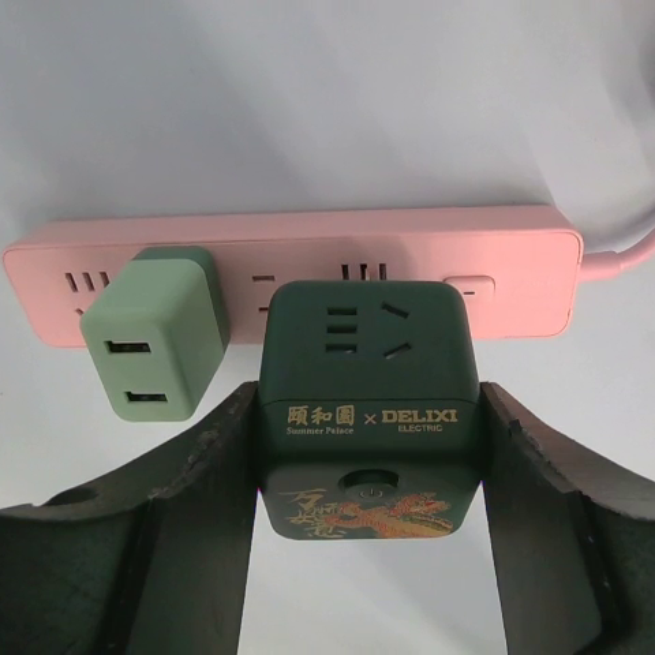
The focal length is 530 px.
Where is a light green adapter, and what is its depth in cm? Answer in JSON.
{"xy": [156, 328], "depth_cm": 15.6}
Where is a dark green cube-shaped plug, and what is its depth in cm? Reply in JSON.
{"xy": [371, 449], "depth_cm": 11.8}
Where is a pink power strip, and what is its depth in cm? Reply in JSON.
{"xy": [511, 258], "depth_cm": 19.0}
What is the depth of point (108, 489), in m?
0.078
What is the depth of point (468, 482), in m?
0.125
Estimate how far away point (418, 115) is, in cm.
18.3
